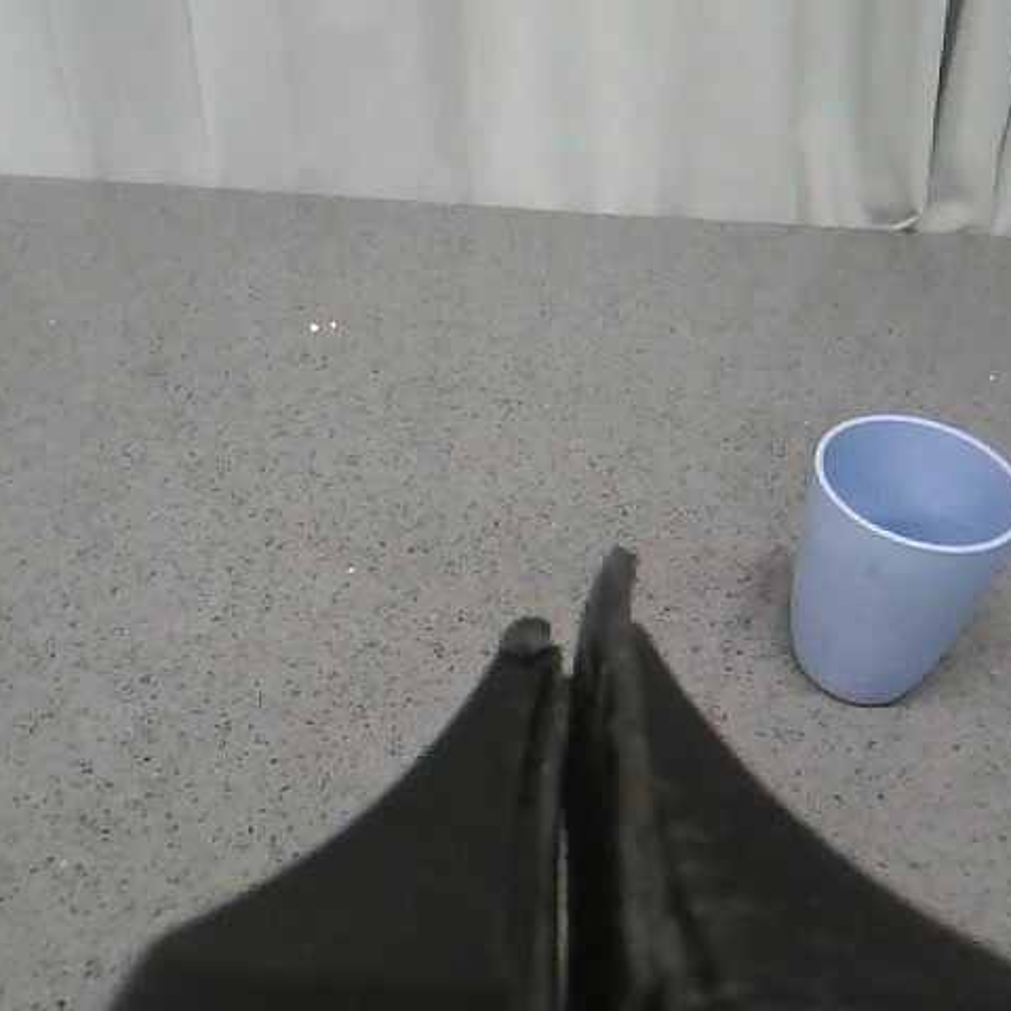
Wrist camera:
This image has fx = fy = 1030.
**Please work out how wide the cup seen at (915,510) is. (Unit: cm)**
7.0 cm, roughly.

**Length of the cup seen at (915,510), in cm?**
around 11.9 cm

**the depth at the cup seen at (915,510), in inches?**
About 17.2 in from the camera.

